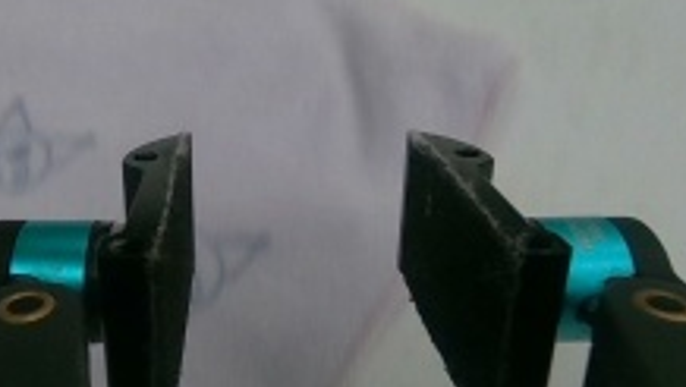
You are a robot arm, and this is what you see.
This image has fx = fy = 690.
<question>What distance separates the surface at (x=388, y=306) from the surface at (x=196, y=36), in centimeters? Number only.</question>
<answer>9.4</answer>
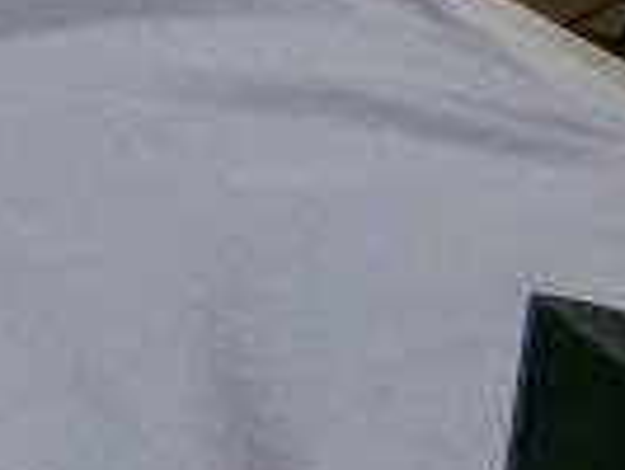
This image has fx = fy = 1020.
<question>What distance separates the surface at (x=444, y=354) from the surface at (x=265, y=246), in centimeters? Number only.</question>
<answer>5.4</answer>
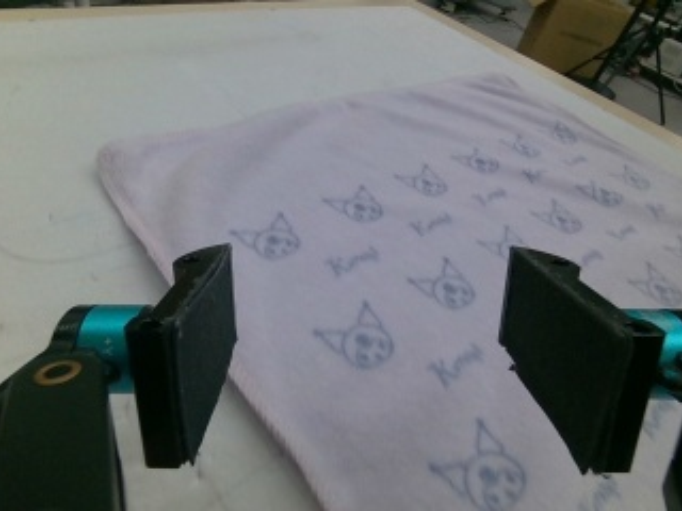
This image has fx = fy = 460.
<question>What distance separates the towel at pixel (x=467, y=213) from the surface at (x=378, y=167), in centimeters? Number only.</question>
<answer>5.8</answer>
